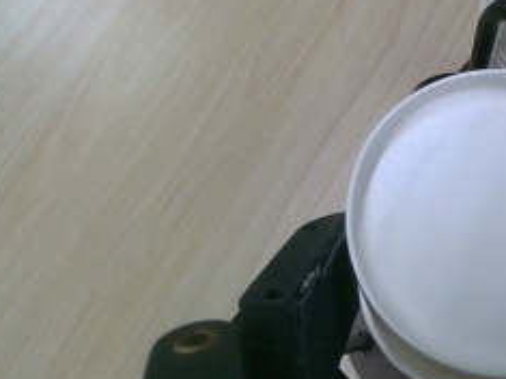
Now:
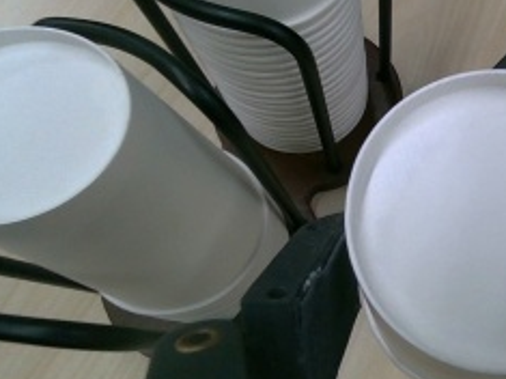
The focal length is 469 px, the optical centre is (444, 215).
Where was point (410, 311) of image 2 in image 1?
moved
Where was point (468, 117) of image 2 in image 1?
moved
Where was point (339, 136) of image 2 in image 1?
out of view
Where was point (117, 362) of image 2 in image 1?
out of view
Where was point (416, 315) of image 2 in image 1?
moved
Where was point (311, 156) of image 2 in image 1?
out of view
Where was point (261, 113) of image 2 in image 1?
out of view
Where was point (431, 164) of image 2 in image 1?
moved
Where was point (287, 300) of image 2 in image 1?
on the gripper
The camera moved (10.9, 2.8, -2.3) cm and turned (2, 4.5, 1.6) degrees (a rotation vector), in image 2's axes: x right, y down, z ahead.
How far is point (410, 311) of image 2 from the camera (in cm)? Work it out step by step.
In image 1: it moved, so can't triangulate
Estimated depth ≈ 7.8 cm
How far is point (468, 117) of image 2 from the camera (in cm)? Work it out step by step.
In image 1: it moved, so can't triangulate
Estimated depth ≈ 8.6 cm
